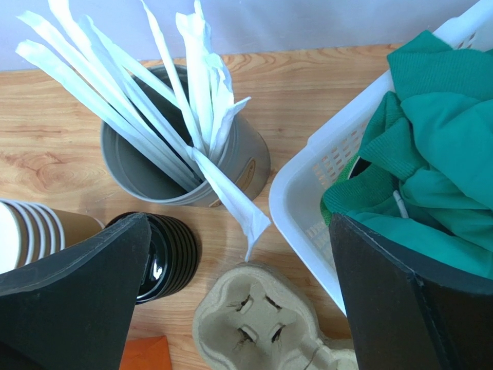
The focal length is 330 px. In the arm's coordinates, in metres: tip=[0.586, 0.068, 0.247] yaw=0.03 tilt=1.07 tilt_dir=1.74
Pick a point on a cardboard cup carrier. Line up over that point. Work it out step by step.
Cardboard cup carrier: at (255, 324)
Spot straight below the gripper: (276, 229)
Offset right in the picture ≈ -0.036 m
Offset up in the picture ≈ -0.094 m
Picture right, in the arm's axes = (cos(yaw), sin(yaw)) = (cos(0.03), sin(0.03)) = (1.000, 0.030)
Picture up, in the arm's axes = (-sin(yaw), cos(yaw)) = (-0.030, 1.000)
Move = offset right × picture right + offset up × picture up = -0.036 × (1.000, 0.030) + (-0.094) × (-0.030, 1.000) = (-0.033, -0.095) m
Goal = tip + move = (0.586, 0.068) + (-0.033, -0.095) = (0.553, -0.027) m
Distance to move = √((-0.033)² + (-0.095)²) = 0.101 m
Lined up already (within 0.02 m)? 0.101 ≥ 0.02, so no
